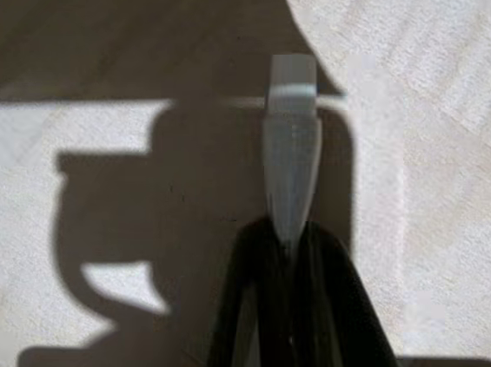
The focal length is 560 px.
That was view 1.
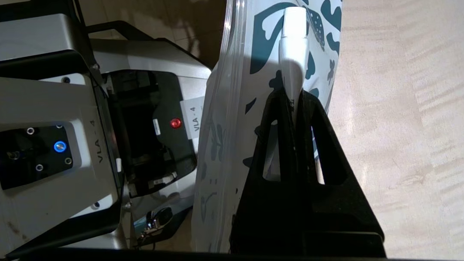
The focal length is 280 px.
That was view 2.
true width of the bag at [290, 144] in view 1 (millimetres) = 12
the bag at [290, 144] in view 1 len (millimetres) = 43
